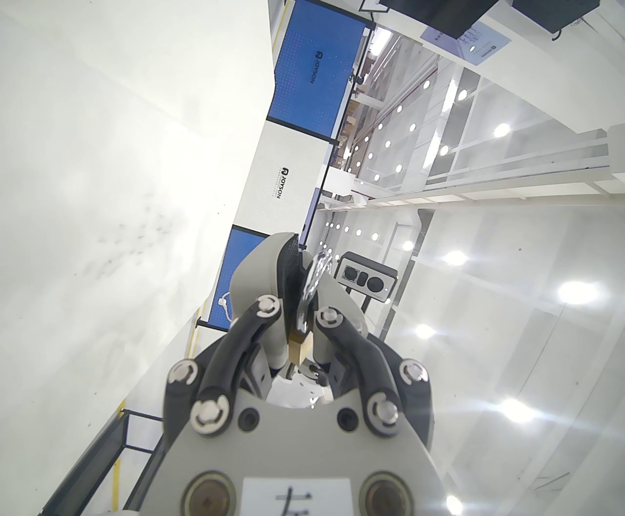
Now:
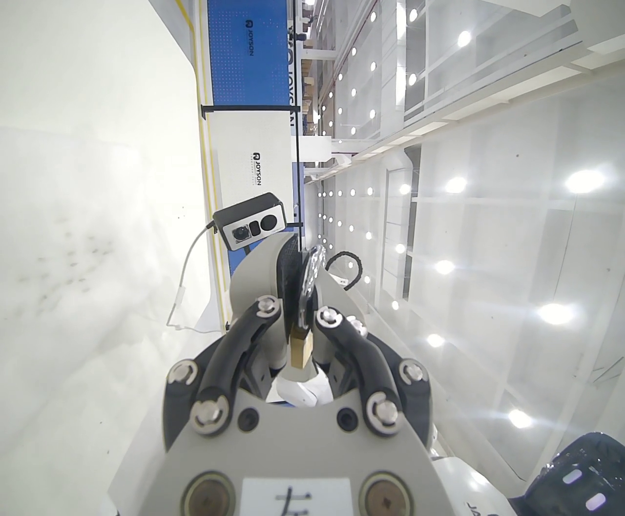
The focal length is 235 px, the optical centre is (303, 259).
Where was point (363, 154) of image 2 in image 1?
[379, 201]
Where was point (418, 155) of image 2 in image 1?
[428, 219]
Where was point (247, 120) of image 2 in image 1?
[286, 136]
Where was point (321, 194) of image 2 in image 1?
[329, 224]
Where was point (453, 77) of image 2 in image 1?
[481, 162]
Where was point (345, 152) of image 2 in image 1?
[363, 193]
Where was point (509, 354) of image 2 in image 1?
[462, 435]
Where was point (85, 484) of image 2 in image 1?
[64, 455]
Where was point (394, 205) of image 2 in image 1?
[393, 257]
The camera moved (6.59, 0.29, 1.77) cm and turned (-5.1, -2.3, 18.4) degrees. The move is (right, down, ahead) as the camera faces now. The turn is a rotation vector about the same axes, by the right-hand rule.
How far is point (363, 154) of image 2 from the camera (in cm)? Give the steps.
Same point in image 1: (379, 201)
Lens distortion: small
With the camera's turn undone = (379, 201) rotated by (5.1, 2.3, -18.4) degrees = (365, 154)
Shift in x = 365 - 363 = 2 px, too small to triangulate
Depth by eye: about 526.7 cm
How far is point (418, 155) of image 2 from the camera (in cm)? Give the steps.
Same point in image 1: (428, 219)
Lens distortion: small
With the camera's turn undone = (428, 219) rotated by (5.1, 2.3, -18.4) degrees = (420, 155)
Shift in x = 420 - 418 = 2 px, too small to triangulate
Depth by eye: about 449.1 cm
